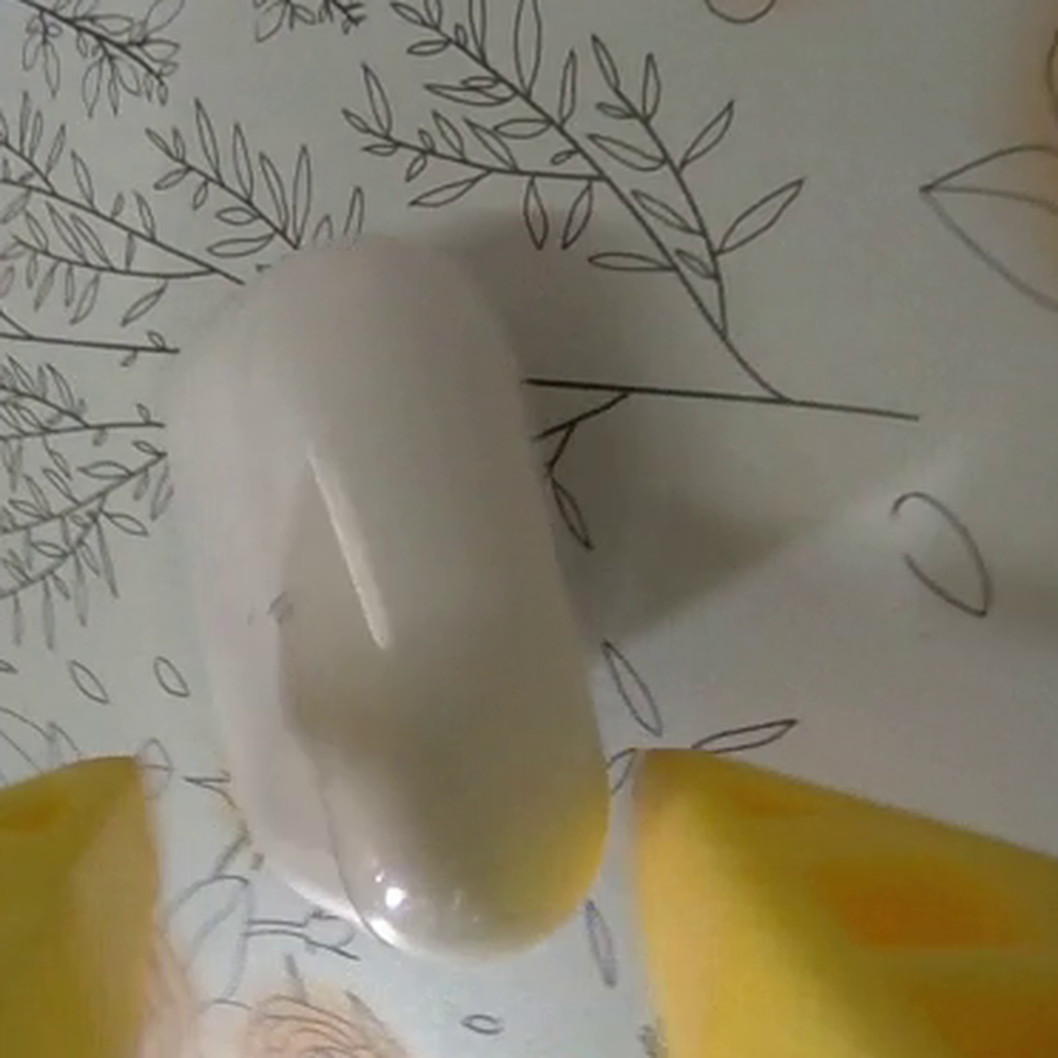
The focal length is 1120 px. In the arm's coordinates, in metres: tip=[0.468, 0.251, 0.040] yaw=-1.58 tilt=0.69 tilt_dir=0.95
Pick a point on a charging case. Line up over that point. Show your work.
Charging case: pixel (388, 615)
Going straight down, the gripper lands at: (394, 809)
Gap right in the picture ≈ 0.005 m
Gap up in the picture ≈ 0.019 m
Picture right, in the arm's axes = (cos(yaw), sin(yaw)) = (cos(-1.58), sin(-1.58)) = (-0.009, -1.000)
Picture up, in the arm's axes = (-sin(yaw), cos(yaw)) = (1.000, -0.009)
Move = gap right × picture right + gap up × picture up = 0.005 × (-0.009, -1.000) + 0.019 × (1.000, -0.009) = (0.019, -0.005) m
Target = tip + move = (0.468, 0.251) + (0.019, -0.005) = (0.487, 0.246) m
Distance to move = √(0.019² + (-0.005)²) = 0.01965 m
Lined up before moving (within 0.02 m)? 0.01965 < 0.02, so yes
